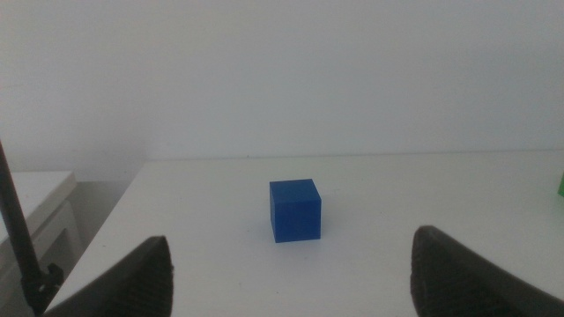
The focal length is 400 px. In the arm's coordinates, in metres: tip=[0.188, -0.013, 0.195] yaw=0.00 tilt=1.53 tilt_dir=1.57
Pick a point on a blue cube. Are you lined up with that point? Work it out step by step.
Blue cube: pixel (295, 210)
Going straight down, the gripper lands: below the image
Gap right in the image: about 0.011 m
Gap up in the image: about 0.285 m
Image right, in the arm's axes = (cos(yaw), sin(yaw)) = (cos(0.00), sin(0.00)) = (1.000, 0.000)
Image up, in the arm's axes = (-sin(yaw), cos(yaw)) = (0.000, 1.000)
Move = gap right * image right + gap up * image up = 0.011 * (1.000, 0.000) + 0.285 * (0.000, 1.000) = (0.011, 0.285) m
Target = tip + move = (0.188, -0.013) + (0.011, 0.285) = (0.199, 0.272) m
Distance to move = sqrt(0.011^2 + 0.285^2) = 0.285 m
Lined up (within 0.02 m)? 0.285 >= 0.02, so no
